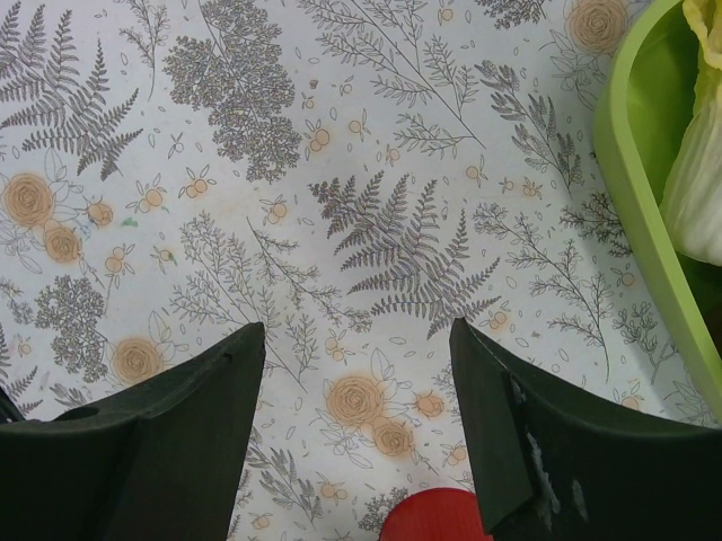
For the green bowl located at (x=643, y=117), what's the left/right correction for the gripper?
a. 7.5 in left
b. 7.5 in right
b.
If the gripper were to line up with the red cup located at (x=437, y=513), would it shift left or right?
a. left
b. right
b.
What forward advance puts the fingertips level with the green bowl located at (x=643, y=117)?
a. 4.7 in
b. 7.6 in
b.
